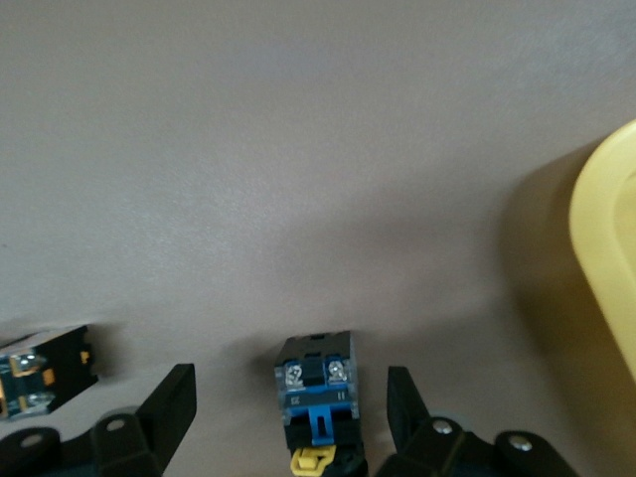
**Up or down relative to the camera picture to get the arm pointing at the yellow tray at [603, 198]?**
up

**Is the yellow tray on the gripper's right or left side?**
right

